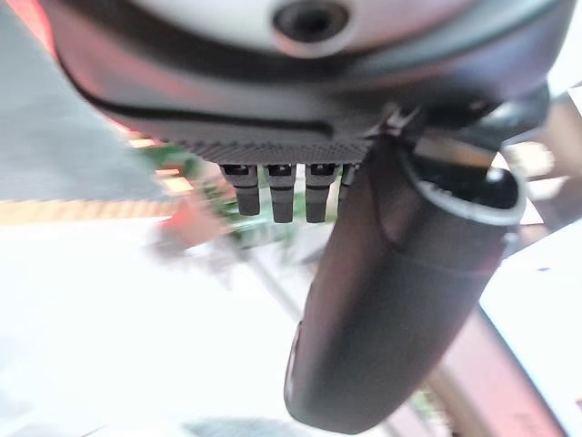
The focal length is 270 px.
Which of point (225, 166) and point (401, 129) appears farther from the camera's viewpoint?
point (225, 166)

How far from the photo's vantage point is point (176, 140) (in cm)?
6.2

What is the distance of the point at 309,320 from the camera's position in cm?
8.9

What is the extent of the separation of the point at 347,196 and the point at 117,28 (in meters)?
0.052

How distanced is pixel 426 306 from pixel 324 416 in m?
0.060

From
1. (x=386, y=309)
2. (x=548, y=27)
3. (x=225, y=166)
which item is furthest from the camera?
(x=225, y=166)

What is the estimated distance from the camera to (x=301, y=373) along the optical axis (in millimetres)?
93

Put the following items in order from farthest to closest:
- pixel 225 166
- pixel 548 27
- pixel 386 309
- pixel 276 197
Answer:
pixel 276 197
pixel 225 166
pixel 386 309
pixel 548 27

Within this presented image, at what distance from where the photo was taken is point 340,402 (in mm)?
87

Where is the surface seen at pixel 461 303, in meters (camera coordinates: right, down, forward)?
(0.033, 0.015, 0.059)

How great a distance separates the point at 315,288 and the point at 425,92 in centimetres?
5.9

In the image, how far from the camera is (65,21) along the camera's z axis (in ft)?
0.125

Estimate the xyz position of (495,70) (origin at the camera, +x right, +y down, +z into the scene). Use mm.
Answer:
(31, -26, 45)

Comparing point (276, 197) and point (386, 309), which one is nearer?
point (386, 309)

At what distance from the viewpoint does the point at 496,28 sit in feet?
0.130

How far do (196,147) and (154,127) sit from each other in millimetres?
14

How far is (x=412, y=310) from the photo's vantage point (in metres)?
0.062

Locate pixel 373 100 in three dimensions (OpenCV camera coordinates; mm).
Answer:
(12, -24, 50)

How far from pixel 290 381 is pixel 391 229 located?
7.6 centimetres

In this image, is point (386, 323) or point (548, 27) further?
point (386, 323)

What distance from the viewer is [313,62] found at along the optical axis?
0.146 ft

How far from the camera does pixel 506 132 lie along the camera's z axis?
5.2 centimetres

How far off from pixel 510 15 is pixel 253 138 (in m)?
0.048
